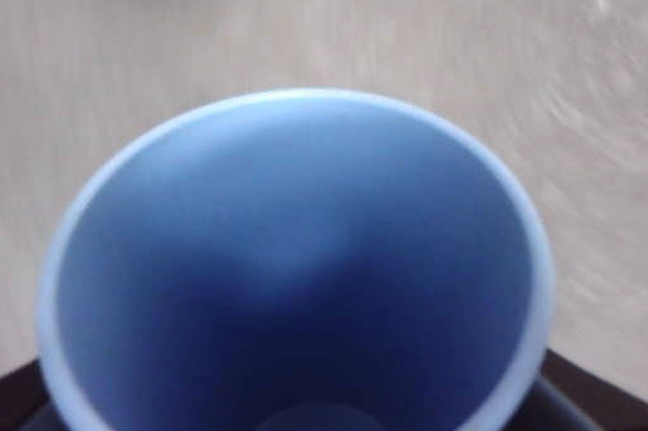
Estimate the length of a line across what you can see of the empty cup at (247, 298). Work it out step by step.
Real size: about 6.9 cm
Opposite edges: (39, 303), (551, 293)
Apparent size = sqrt((551 - 39)^2 + (303 - 293)^2) = 512 px
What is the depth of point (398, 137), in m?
0.100
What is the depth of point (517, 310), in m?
0.083
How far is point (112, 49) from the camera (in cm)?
21.4
